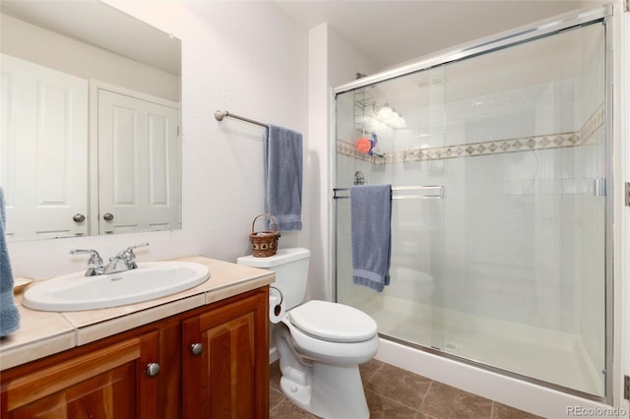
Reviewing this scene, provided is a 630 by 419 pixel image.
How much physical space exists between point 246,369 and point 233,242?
0.74 m

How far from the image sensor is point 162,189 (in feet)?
4.13

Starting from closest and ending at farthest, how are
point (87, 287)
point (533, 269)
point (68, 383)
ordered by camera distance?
point (68, 383) < point (87, 287) < point (533, 269)

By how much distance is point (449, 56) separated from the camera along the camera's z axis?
5.35 ft

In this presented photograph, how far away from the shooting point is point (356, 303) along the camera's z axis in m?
2.16

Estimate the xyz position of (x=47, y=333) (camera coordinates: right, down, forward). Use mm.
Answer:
(-542, 253, 553)

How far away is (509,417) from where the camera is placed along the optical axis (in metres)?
1.30

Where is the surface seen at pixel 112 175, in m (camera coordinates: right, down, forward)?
(-0.82, -0.14, 1.10)

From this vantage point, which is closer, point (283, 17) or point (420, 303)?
point (283, 17)

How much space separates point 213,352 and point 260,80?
1523 mm

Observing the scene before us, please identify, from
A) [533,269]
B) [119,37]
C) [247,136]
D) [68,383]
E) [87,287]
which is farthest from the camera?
[533,269]

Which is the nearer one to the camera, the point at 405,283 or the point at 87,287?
the point at 87,287

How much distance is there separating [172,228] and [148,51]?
2.63ft

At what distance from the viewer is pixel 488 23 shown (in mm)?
1974

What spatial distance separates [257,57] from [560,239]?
236 cm

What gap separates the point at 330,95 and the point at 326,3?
56 centimetres

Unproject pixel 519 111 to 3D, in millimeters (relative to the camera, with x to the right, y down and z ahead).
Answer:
(1510, -724, 2014)

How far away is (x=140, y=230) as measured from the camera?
117cm

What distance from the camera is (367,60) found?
2.44 m

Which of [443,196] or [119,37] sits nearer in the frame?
[119,37]

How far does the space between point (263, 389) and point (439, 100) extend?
84.2 inches

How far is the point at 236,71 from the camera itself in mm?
1564

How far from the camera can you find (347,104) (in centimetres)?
213
